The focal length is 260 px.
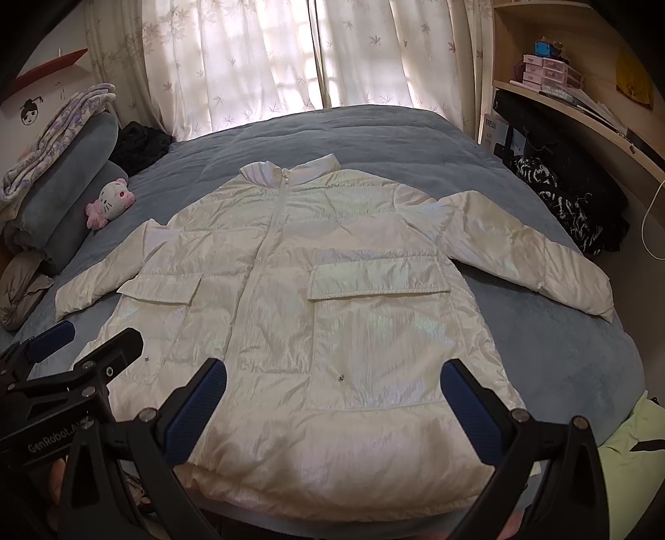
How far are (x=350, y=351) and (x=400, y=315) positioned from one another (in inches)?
2.80

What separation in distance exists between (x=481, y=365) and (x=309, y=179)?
1.569 ft

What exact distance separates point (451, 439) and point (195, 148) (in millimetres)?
1373

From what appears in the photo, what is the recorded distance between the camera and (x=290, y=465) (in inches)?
6.77

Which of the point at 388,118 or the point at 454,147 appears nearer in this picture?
the point at 454,147

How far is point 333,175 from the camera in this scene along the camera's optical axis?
51.5 cm

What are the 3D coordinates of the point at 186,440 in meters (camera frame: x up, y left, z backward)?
(-0.054, 0.050, -0.064)

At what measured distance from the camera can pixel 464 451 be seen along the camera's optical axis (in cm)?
15.8

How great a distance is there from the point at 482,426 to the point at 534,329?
0.293 meters

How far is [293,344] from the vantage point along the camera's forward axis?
27.4 centimetres

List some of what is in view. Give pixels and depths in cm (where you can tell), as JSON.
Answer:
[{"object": "large shiny white padded jacket", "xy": [299, 283], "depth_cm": 33.4}, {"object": "yellow-green cloth", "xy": [627, 477]}]

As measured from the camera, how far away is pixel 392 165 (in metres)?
0.600

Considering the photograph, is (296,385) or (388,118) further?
(388,118)

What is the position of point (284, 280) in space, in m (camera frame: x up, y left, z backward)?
(0.006, 0.067, -0.341)

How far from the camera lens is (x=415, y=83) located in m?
0.979

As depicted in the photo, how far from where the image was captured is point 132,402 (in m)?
0.204

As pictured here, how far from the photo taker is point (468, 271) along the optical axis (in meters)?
0.341

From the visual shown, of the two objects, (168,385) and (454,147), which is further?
(454,147)
